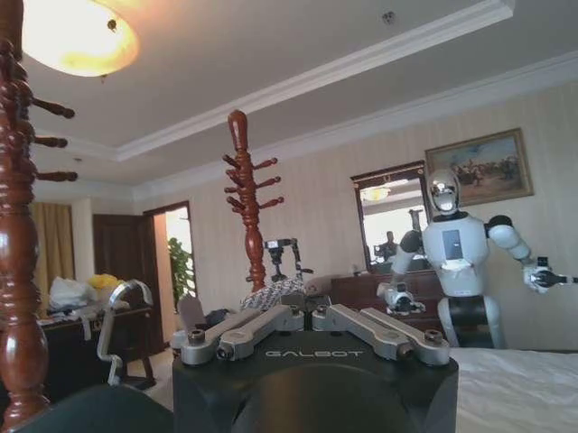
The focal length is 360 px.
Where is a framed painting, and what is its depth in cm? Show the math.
Pixel: (489, 164)
Endpoints: (472, 139), (485, 202)
Span in pixels = √((485 - 472)² + (202 - 139)²) = 64 px
True span ≈ 59.8 cm
Distance from the camera = focal length × true span / span in pixels = 360 × 59.8 / 64 = 336.4 cm
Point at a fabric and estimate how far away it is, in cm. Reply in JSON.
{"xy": [52, 220], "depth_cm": 476.2}
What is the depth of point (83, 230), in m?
4.760
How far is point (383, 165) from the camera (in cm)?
364.1
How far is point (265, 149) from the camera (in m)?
4.331
